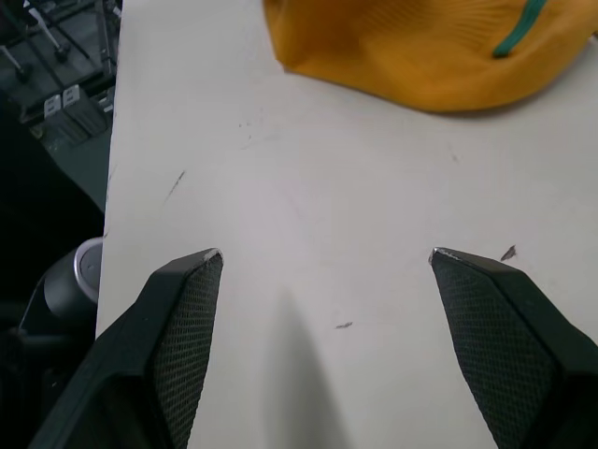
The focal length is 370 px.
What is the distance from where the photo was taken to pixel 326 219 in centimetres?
14.8

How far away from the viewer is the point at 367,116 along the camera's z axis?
0.172 m

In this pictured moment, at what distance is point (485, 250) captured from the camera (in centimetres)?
12.4

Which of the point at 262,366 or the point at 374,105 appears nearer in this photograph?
the point at 262,366

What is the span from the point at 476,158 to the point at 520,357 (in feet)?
0.320

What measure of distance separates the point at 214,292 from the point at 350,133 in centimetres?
10.3

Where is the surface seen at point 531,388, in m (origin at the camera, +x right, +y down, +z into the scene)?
(0.040, 0.029, 0.063)

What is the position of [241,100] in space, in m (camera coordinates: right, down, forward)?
(-0.032, -0.069, 0.204)

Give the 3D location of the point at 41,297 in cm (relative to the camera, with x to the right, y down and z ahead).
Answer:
(-21.5, 6.2, 30.3)

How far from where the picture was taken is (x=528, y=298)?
0.225 feet

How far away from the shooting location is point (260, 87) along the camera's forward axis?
0.206 m

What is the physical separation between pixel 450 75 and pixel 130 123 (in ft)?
0.607

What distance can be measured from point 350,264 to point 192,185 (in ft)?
0.301

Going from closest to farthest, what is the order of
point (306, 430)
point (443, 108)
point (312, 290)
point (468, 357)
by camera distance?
point (468, 357) → point (306, 430) → point (312, 290) → point (443, 108)

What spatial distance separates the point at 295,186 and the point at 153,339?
108 millimetres

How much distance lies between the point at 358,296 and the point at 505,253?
0.168 ft

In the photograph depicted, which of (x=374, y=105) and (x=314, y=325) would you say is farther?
(x=374, y=105)

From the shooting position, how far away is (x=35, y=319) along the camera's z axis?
0.292m

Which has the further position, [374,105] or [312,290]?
[374,105]

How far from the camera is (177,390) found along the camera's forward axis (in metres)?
0.068

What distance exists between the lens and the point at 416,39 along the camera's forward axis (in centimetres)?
18.1

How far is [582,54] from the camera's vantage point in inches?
6.06

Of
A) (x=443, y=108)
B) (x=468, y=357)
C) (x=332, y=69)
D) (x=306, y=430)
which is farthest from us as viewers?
(x=332, y=69)
